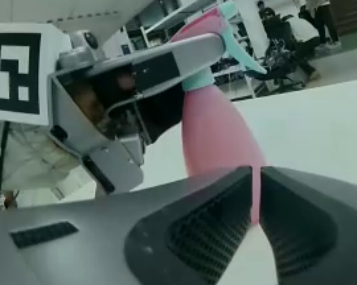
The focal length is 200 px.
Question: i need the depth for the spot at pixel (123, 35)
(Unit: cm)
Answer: It's 437 centimeters away.

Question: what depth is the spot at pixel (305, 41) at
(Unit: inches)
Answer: It's roughly 84 inches from the lens.

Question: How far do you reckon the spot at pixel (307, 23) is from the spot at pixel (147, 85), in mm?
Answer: The distance is about 3155 millimeters.

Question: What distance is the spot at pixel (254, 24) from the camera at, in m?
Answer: It's about 2.40 meters away.

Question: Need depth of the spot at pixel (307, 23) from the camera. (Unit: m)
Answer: The camera is 2.11 meters from the spot at pixel (307, 23).

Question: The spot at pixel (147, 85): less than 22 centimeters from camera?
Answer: yes

